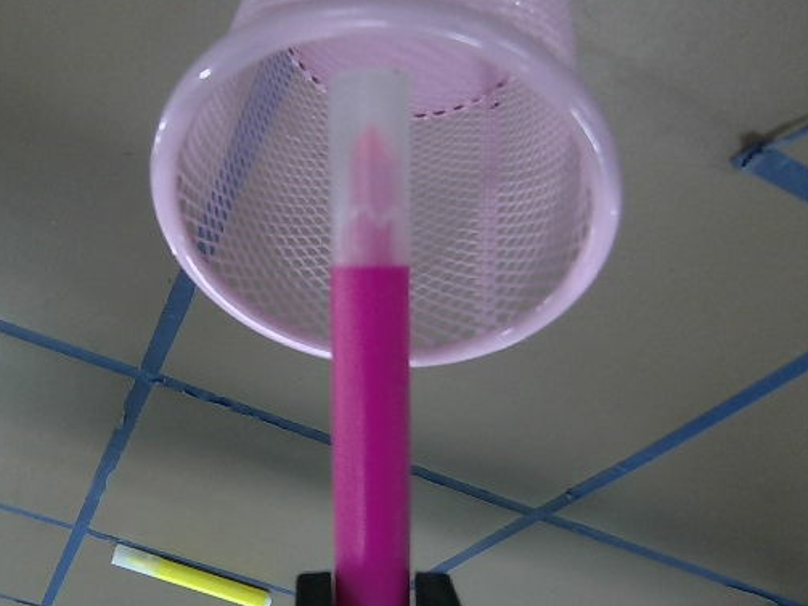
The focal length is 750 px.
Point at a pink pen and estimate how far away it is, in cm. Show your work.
Position in the image: (367, 98)
Endpoints: (333, 403), (408, 403)
Span in the image = 408 - 333 = 75 px
True span: about 1.4 cm
Depth = focal length * true span / span in the image = 750 * 1.4 / 75 = 14.0 cm
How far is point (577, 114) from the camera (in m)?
0.121
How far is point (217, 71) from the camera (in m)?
0.125
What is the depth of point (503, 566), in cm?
50.5
